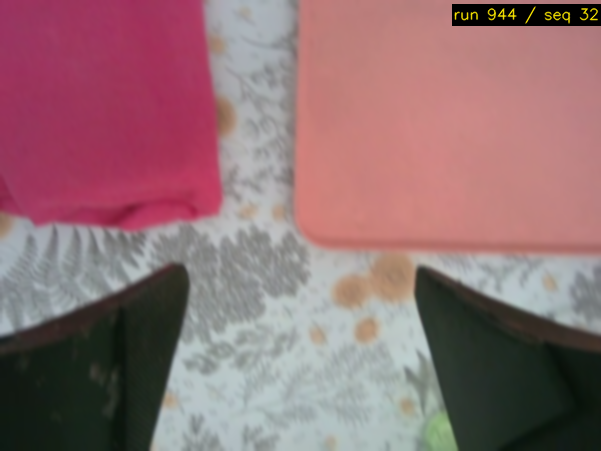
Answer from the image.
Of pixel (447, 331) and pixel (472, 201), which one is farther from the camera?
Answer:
pixel (472, 201)
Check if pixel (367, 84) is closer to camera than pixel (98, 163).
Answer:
No.
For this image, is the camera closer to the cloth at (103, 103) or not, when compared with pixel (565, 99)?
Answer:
Yes.
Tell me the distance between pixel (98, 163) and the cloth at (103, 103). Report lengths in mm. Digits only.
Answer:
47
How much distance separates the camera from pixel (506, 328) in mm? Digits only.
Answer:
83
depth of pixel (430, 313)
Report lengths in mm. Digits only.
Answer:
129
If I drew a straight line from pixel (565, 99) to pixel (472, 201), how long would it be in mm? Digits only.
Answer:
137
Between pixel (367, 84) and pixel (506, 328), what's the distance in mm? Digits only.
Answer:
301
